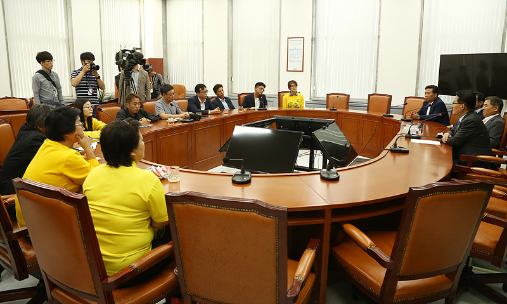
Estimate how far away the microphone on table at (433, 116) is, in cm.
352.0
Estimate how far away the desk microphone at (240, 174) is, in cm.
203.3
